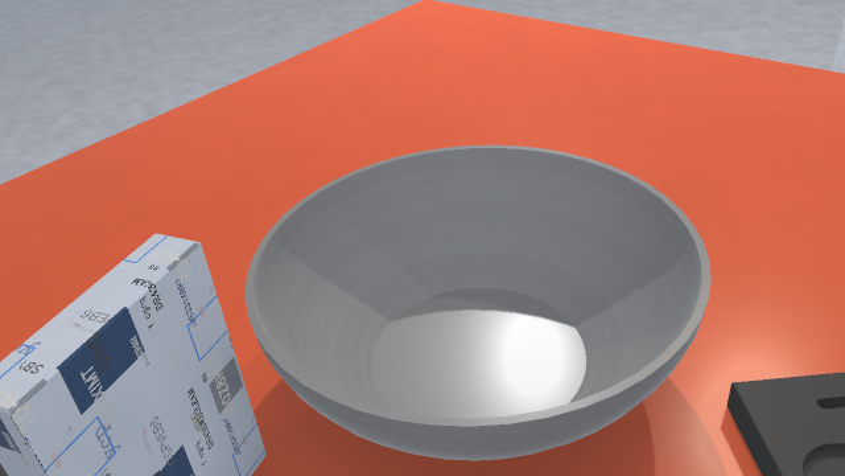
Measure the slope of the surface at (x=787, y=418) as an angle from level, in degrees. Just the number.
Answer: 0
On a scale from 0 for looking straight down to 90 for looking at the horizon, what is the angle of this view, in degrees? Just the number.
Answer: 56
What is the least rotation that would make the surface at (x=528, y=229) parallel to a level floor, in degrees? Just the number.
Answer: 48
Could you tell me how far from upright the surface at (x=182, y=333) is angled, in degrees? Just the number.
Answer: 0
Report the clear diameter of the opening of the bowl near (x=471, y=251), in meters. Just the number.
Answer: 0.191
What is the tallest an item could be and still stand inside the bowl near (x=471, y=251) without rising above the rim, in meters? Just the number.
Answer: 0.062
